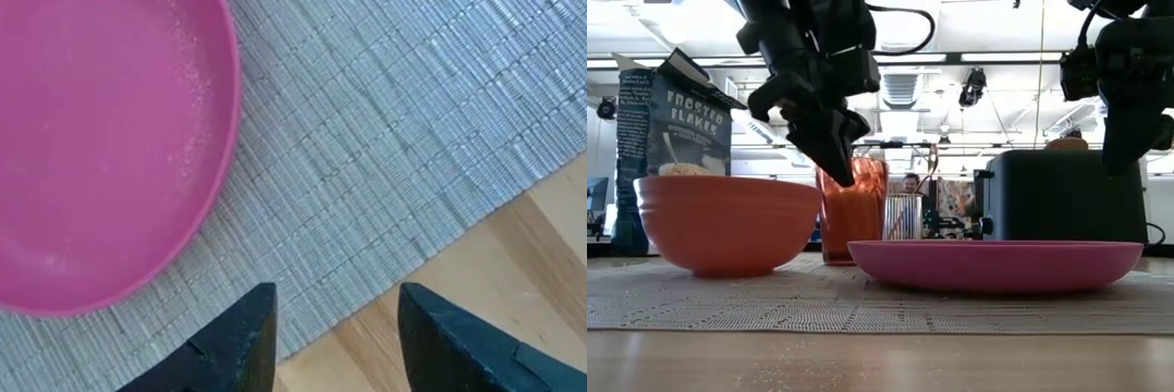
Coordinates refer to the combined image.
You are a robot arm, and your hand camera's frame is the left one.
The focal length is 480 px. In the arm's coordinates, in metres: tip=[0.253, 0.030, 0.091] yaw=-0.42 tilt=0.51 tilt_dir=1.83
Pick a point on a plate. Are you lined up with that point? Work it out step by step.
Plate: at (59, 128)
Going straight down, the gripper lands at: (403, 279)
Error right in the image ≈ -0.168 m
Error up in the image ≈ 0.070 m
Image right, in the arm's axes = (cos(yaw), sin(yaw)) = (cos(-0.42), sin(-0.42)) = (0.913, -0.408)
Image up, in the arm's axes = (-sin(yaw), cos(yaw)) = (0.408, 0.913)
Move = error right × image right + error up × image up = -0.168 × (0.913, -0.408) + 0.070 × (0.408, 0.913) = (-0.125, 0.132) m
Goal = tip + move = (0.253, 0.030) + (-0.125, 0.132) = (0.128, 0.162) m
Length of the move = √((-0.125)² + 0.132²) = 0.182 m
Lined up (within 0.02 m)? 0.182 ≥ 0.02, so no
